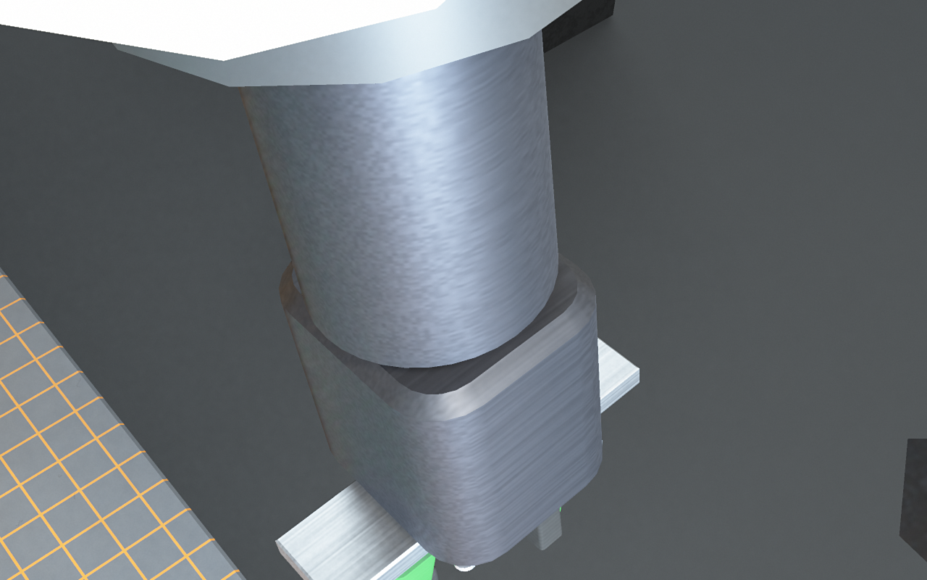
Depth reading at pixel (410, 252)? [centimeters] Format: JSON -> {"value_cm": 18.1}
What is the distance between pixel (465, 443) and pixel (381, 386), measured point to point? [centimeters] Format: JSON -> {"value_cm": 1.8}
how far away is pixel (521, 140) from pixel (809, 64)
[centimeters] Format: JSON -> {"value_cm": 213.4}
